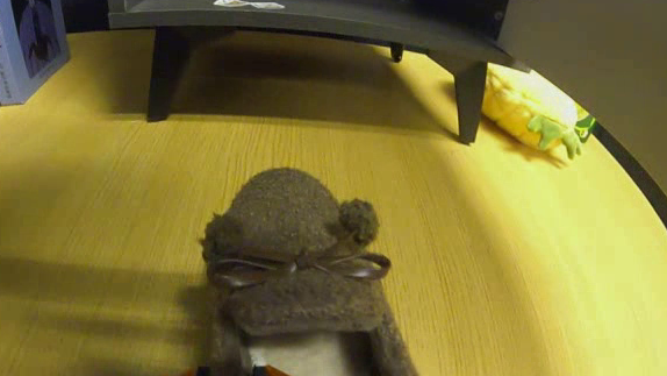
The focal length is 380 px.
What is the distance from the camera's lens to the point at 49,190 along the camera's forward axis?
0.775ft

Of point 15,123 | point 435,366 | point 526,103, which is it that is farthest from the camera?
point 526,103

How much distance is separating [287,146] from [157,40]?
156 mm

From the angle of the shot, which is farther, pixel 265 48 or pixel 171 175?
pixel 265 48

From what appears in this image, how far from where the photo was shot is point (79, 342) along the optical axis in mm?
159

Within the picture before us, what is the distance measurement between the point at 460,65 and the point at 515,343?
0.927 ft

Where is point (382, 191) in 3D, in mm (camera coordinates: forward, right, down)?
(301, 40, 3)

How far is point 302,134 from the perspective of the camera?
341 millimetres

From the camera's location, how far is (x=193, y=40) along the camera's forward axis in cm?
29.9

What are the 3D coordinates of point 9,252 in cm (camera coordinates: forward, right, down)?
(18.7, -21.7, 4.8)

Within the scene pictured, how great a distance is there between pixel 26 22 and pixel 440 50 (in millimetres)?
437

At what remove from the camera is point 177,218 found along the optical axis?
0.794ft

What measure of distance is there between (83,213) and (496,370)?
0.306m

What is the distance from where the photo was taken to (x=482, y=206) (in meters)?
0.311

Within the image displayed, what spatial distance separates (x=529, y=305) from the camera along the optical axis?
240mm

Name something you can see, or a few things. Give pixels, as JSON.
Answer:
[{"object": "brown fuzzy slipper", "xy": [300, 268]}]

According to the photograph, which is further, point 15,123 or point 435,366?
point 15,123

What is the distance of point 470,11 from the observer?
14.40 inches
